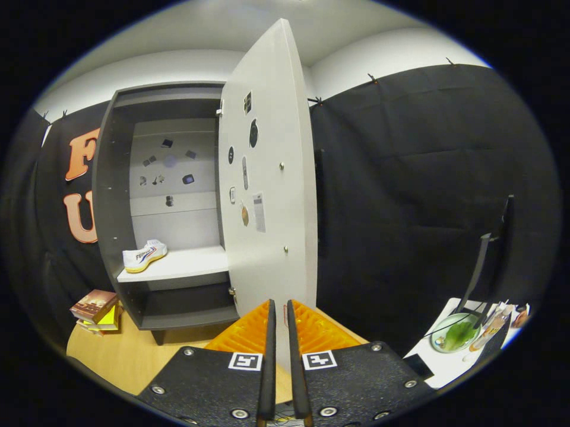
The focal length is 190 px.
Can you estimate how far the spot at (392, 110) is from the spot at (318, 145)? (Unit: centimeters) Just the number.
60
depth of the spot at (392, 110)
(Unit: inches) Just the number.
31
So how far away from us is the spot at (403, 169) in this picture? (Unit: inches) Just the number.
32
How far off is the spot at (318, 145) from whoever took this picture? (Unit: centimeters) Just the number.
126
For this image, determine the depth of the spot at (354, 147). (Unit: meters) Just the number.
1.04
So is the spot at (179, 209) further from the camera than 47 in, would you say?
No
